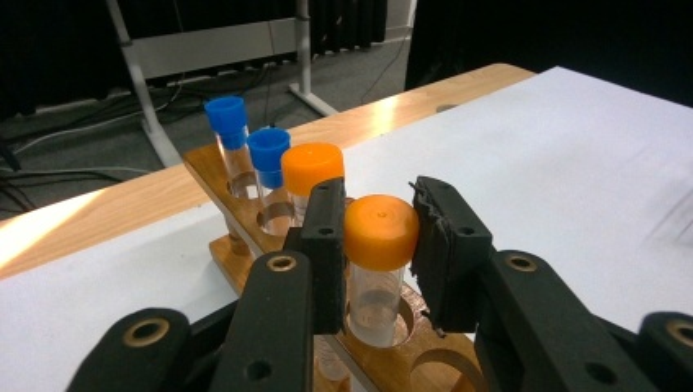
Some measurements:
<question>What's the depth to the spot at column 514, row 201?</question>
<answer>approx. 307 mm</answer>
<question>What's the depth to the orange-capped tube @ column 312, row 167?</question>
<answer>approx. 114 mm</answer>
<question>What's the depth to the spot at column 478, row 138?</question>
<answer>approx. 391 mm</answer>
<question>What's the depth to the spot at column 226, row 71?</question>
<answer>approx. 2067 mm</answer>
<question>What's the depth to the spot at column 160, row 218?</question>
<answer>approx. 299 mm</answer>
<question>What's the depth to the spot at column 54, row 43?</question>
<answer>approx. 1543 mm</answer>
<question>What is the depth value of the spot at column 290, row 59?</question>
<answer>approx. 2250 mm</answer>
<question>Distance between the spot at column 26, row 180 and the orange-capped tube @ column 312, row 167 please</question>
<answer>approx. 1640 mm</answer>
